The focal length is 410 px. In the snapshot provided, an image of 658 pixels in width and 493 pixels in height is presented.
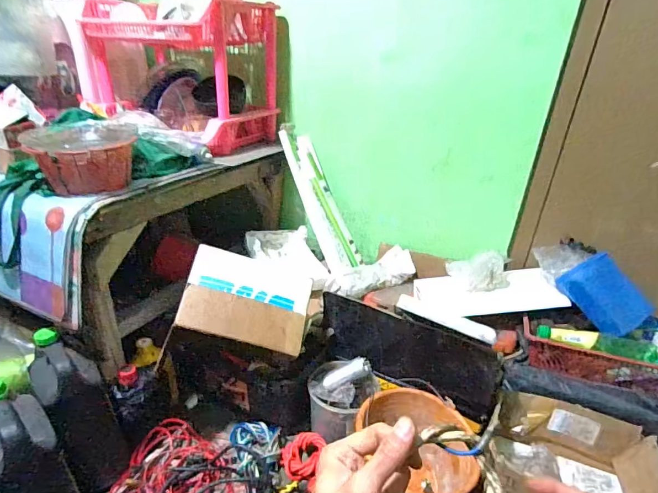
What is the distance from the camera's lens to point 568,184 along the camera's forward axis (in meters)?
1.059

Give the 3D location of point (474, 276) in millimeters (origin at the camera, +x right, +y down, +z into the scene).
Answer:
(351, 76, 1022)

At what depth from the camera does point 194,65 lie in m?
1.313

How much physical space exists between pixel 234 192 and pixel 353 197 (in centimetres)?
36.1

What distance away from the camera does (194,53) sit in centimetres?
132.7

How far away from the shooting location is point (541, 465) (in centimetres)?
87.2

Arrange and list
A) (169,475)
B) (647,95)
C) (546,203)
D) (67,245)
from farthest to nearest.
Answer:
(546,203)
(647,95)
(169,475)
(67,245)

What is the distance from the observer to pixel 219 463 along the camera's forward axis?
0.878 m

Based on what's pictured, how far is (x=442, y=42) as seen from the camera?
105.6cm

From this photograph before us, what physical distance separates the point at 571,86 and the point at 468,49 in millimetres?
245

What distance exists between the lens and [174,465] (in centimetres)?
84.7

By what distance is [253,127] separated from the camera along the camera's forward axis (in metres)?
1.208

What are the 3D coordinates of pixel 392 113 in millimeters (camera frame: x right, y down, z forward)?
(168, -357, 1166)

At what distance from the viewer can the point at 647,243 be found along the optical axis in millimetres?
1024

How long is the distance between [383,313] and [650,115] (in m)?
0.718

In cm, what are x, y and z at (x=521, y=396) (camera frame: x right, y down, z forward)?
(42.4, 33.4, 91.3)

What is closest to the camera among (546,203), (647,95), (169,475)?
(169,475)

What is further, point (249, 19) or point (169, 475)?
point (249, 19)

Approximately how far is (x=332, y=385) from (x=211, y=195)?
0.609 metres

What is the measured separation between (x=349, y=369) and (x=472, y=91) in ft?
2.440

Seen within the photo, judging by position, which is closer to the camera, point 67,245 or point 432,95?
point 67,245

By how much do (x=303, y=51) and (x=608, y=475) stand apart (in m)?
1.244

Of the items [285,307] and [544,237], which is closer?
[285,307]
